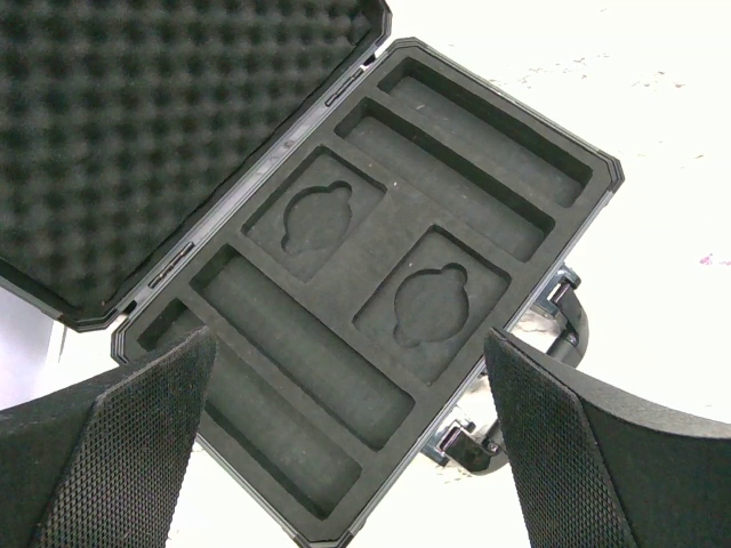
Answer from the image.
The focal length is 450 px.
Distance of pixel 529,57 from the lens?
0.410 meters

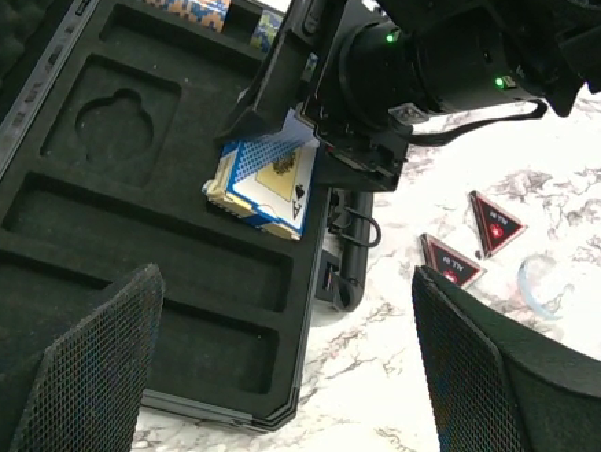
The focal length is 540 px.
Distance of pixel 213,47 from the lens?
0.421 meters

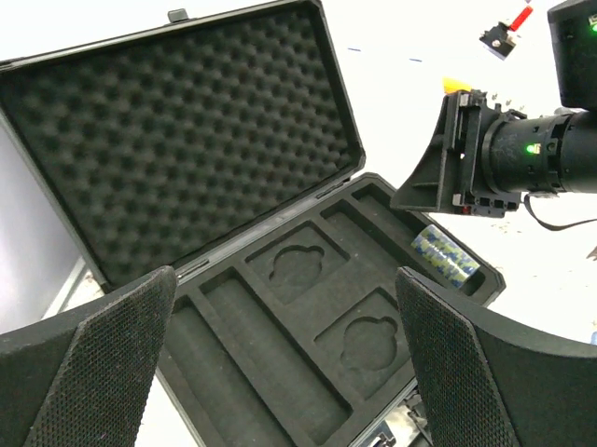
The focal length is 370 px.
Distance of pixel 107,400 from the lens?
0.098 meters

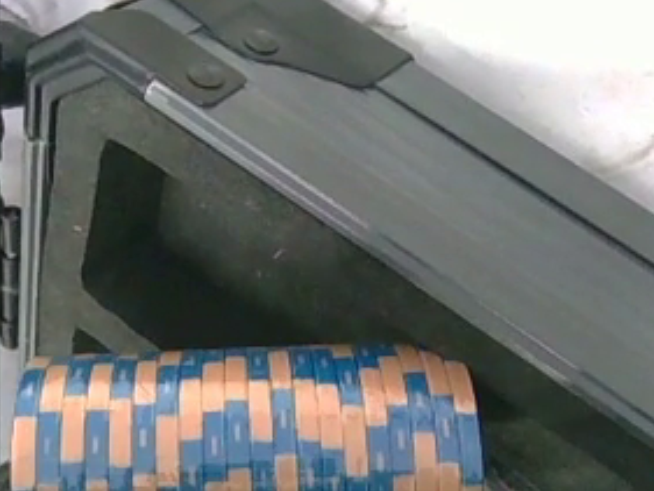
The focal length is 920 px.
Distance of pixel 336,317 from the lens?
0.159 meters

